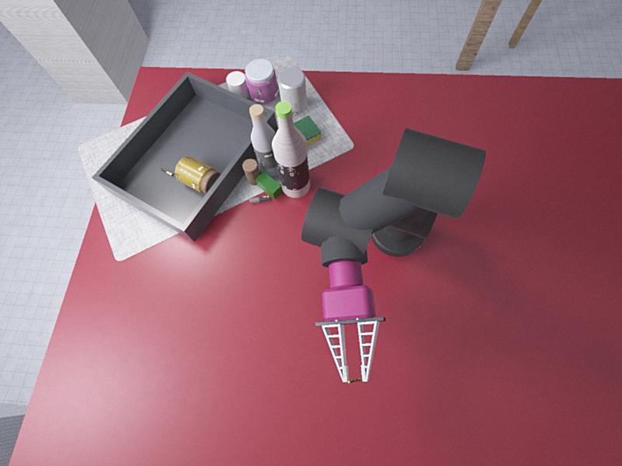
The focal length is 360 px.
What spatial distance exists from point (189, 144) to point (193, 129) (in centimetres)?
5.2

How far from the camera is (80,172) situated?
6.248 ft

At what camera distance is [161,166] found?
3.288ft

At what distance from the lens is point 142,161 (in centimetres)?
101.1

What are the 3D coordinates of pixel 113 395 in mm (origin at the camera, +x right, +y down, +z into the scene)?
(-434, 359, 791)

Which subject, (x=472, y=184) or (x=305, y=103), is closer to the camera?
(x=472, y=184)

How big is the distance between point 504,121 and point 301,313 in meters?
0.783

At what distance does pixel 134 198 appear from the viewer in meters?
0.885

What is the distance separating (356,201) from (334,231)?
0.061 metres

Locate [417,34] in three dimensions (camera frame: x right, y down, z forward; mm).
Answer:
(648, -1204, 2175)

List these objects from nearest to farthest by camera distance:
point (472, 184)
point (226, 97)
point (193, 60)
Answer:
point (472, 184), point (226, 97), point (193, 60)

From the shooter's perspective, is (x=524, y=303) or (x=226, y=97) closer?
(x=524, y=303)

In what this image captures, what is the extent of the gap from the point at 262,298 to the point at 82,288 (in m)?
0.450

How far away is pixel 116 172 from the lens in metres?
0.959

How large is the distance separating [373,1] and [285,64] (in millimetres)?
1587

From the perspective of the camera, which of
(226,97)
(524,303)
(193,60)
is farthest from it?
(193,60)

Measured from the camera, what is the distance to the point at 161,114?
100.6cm

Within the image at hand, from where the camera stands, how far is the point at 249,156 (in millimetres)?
960

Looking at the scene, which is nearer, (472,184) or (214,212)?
(472,184)

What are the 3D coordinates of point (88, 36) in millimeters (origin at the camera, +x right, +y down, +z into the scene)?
(-1057, -935, 1703)

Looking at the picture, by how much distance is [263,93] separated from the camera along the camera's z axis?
102.8 cm

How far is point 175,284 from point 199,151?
385 millimetres

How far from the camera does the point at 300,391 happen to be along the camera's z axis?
2.553 ft
